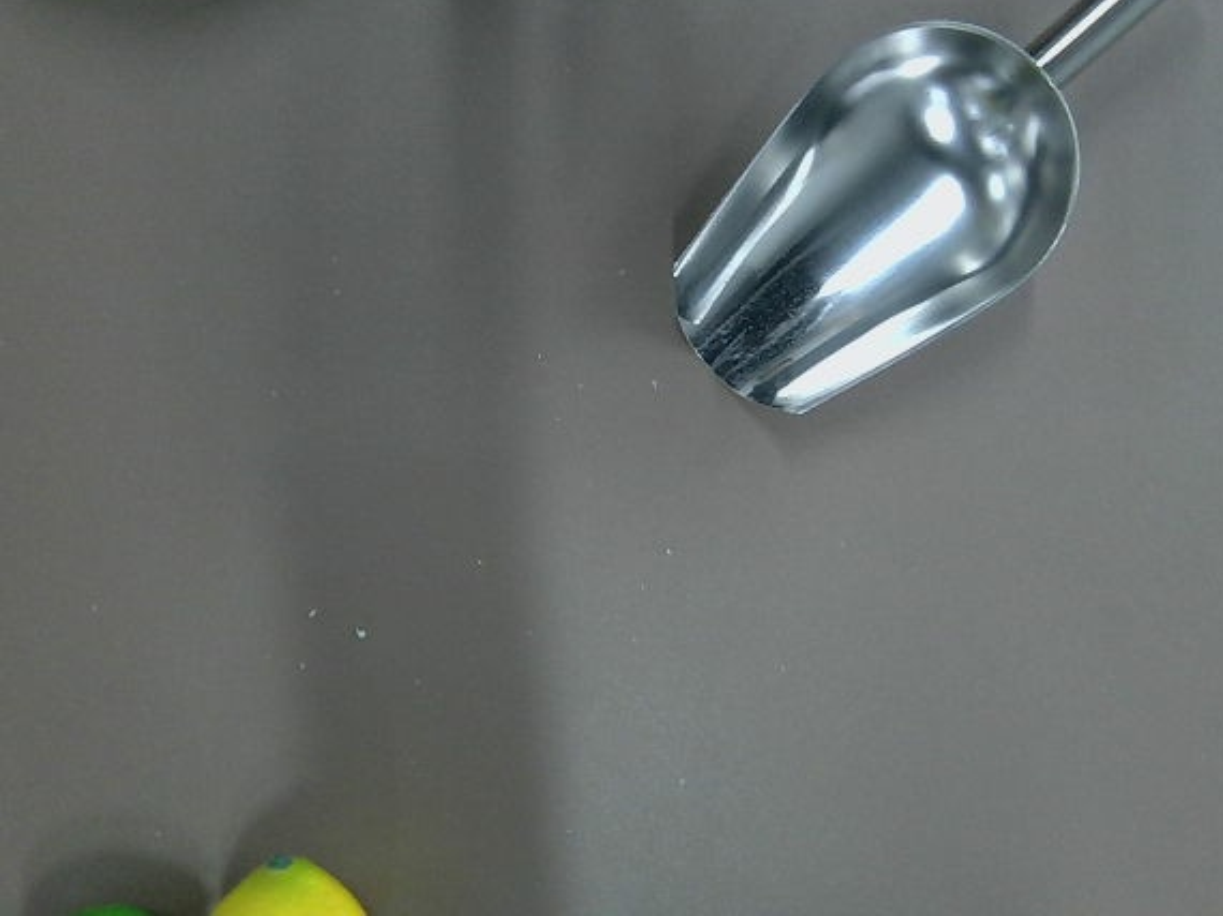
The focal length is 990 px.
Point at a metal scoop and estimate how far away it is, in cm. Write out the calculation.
Position in the image: (880, 252)
Edge pixels: (895, 30), (1071, 206)
Size in the image = sqrt((1071 - 895)^2 + (206 - 30)^2) = 249 px
True size ≈ 8.4 cm
Depth = focal length * true size / size in the image = 990 * 8.4 / 249 = 33.4 cm
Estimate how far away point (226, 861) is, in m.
0.370
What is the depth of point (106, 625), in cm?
36.8
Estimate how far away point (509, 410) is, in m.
0.370
